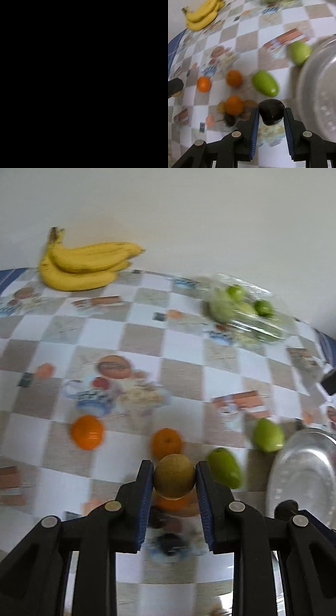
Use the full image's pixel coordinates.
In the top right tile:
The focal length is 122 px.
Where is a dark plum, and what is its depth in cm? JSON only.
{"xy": [271, 111], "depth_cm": 12.1}
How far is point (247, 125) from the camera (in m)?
0.089
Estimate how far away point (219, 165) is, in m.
0.049
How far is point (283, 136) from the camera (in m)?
0.188
